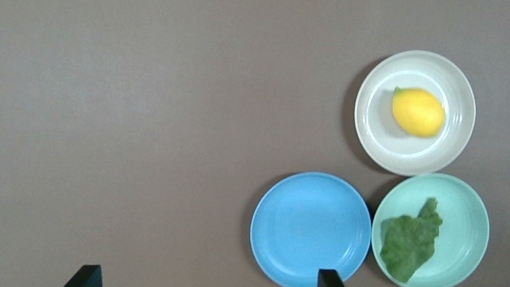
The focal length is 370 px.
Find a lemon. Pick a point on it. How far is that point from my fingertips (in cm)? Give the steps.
Where the fingertips would meet: at (210, 286), depth ≈ 16.4 cm
Lemon: at (417, 111), depth ≈ 55.1 cm
Ahead = object depth − fingertip depth = 55.1 − 16.4 = 38.7 cm
Right of the fingertips ≈ 29.0 cm
Down from the fingertips ≈ -11.8 cm
Total distance = √(ahead² + right² + down²) = √(38.7² + 29.0² + (-11.8)²) = 49.8 cm
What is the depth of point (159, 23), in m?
0.58
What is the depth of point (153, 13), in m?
0.58
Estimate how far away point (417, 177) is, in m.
0.59
